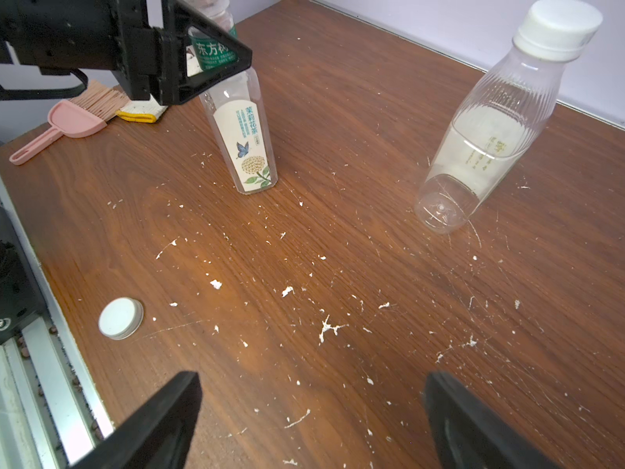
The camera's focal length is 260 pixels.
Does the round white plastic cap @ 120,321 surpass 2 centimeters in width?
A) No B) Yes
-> B)
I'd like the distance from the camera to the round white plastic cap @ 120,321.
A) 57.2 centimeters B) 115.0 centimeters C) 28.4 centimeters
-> C)
